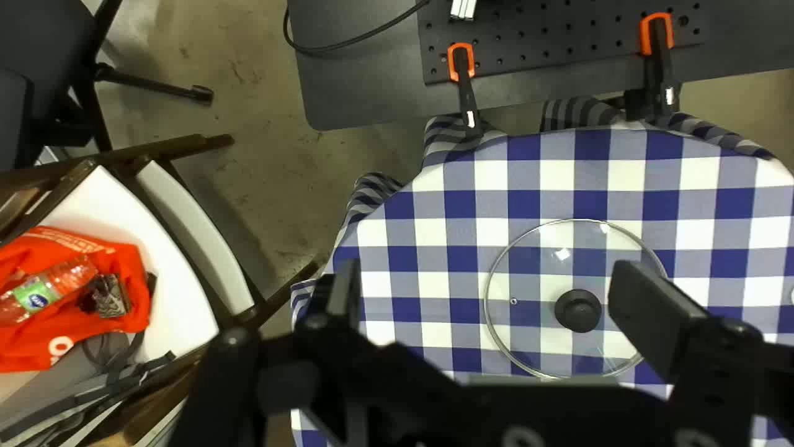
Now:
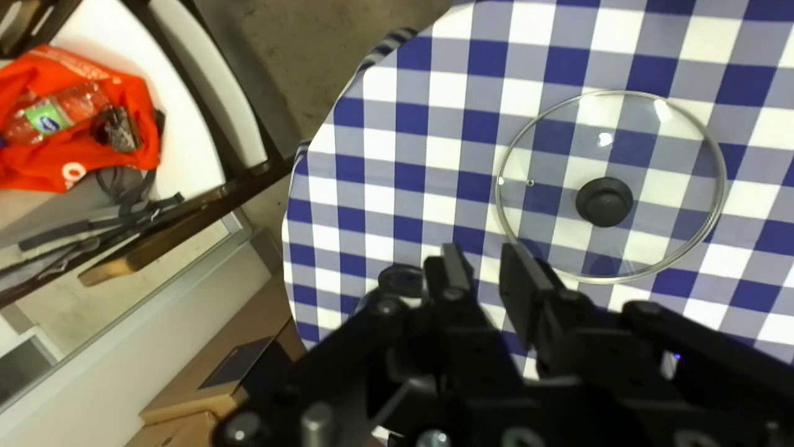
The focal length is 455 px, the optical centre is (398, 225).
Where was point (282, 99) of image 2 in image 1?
[254, 241]
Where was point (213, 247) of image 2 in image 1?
hidden
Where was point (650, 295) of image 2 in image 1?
[635, 386]
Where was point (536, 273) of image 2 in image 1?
on the gripper
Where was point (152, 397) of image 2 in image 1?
out of view
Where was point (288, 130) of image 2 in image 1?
[264, 270]
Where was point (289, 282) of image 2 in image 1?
[295, 426]
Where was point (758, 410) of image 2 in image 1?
on the gripper
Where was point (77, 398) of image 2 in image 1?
out of view
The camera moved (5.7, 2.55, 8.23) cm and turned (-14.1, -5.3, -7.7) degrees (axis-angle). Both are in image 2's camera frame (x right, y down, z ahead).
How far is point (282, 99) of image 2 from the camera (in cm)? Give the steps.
Match in image 1: (254, 241)
Lens distortion: small
Corrected for the turn = (254, 241) rotated by (14.1, 5.3, 7.7) degrees = (303, 112)
Shift in x = 303 − 282 = 21 px
Pixels from centre = 303 − 398 = -95 px
Depth = (focal length × move right − pixels from centre × move ahead) / shift = (455 × 5.7 − (-95) × 8.23) / 21 = (2593.5 − (-781.85)) / 21 = 3375.35 / 21 = 160.7 cm
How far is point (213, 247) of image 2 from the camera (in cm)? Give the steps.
Match in image 1: hidden, so can't triangulate
Depth by eye ≈ 180.2 cm
